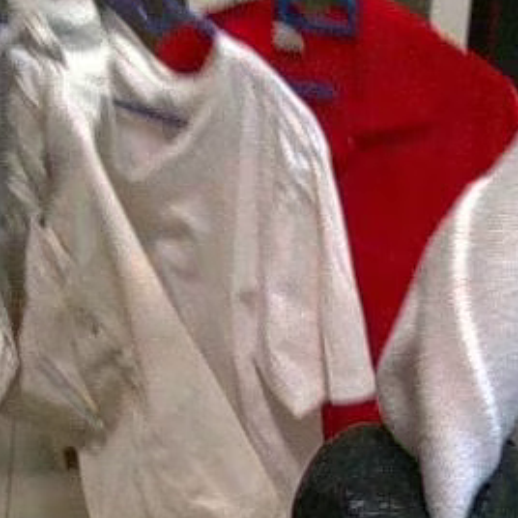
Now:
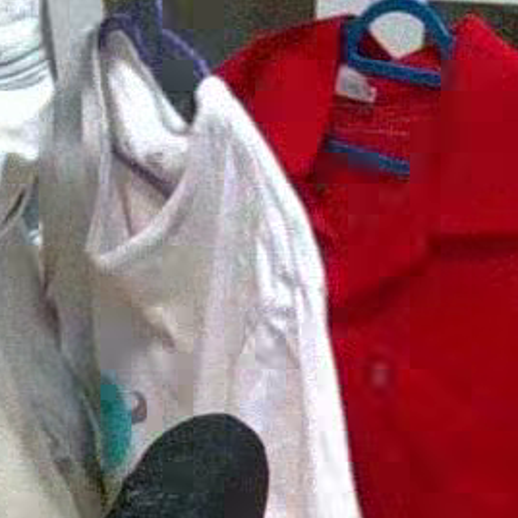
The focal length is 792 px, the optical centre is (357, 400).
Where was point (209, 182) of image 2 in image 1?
[230, 105]
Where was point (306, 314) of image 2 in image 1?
[309, 180]
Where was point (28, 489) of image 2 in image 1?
[150, 312]
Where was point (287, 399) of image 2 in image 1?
[298, 240]
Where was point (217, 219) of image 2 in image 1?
[240, 128]
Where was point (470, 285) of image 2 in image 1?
[389, 164]
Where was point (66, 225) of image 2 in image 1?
[106, 151]
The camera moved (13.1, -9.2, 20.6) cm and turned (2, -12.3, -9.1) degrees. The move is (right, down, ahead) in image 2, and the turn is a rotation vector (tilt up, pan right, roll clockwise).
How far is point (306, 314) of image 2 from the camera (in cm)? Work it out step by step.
Match in image 1: (309, 180)
Lens distortion: small
With the camera's turn undone = (309, 180) rotated by (-2, 12.3, 9.1) degrees = (513, 215)
Shift in x = 513 - 306 = 207 px
Pixels from centre = 513 - 357 = 156 px
Depth = (focal length * move right - pixels from centre * move ahead) / shift = (792 * 13.1 - 156 * 20.6) / 207 = (10375.2 - 3213.6) / 207 = 7161.6 / 207 = 34.6 cm
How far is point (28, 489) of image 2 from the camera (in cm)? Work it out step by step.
Match in image 1: (150, 312)
Lens distortion: small
With the camera's turn undone = (150, 312) rotated by (-2, 12.3, 9.1) degrees = (338, 325)
Shift in x = 338 - 28 = 310 px
Pixels from centre = 338 - 357 = -19 px
Depth = (focal length * move right - pixels from centre * move ahead) / shift = (792 * 13.1 - (-19) * 20.6) / 310 = (10375.2 - (-391.4)) / 310 = 10766.6 / 310 = 34.7 cm
